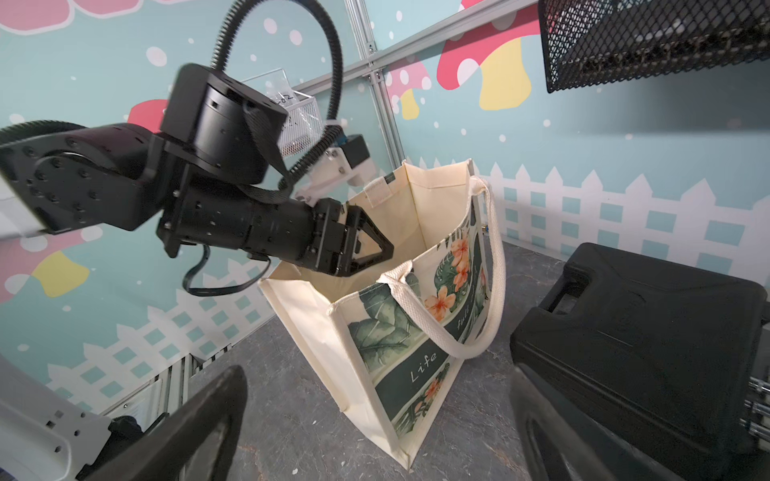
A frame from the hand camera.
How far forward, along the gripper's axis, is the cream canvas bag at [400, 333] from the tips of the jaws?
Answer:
5.7 inches.
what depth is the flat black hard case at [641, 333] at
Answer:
12.3 inches.
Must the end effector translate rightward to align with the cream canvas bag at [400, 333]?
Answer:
Yes.
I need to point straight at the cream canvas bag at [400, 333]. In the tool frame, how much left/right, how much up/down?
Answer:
Right 0.8 inches, then down 4.9 inches.
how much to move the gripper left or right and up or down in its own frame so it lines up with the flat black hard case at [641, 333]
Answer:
Right 12.0 inches, then down 5.9 inches.
